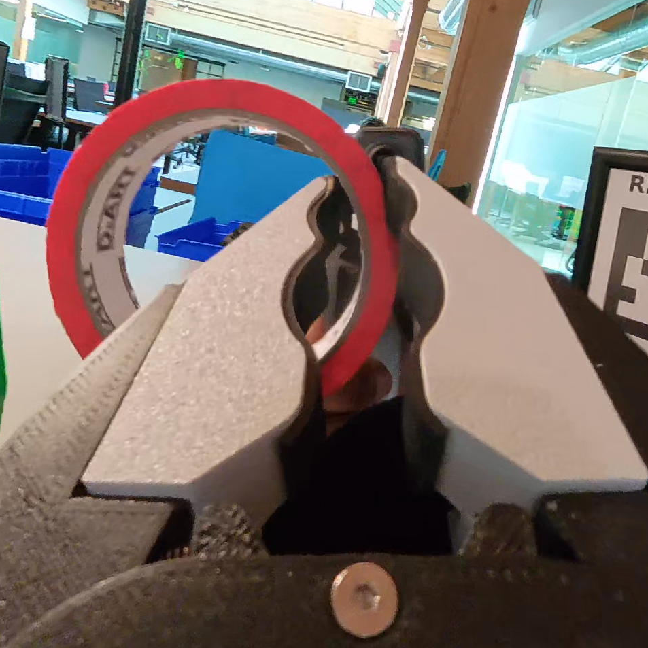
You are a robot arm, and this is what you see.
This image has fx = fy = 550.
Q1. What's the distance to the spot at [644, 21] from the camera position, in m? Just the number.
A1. 3.407

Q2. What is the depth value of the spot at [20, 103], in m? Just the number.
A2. 2.401

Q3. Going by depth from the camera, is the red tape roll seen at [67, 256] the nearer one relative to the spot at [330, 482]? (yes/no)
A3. Yes

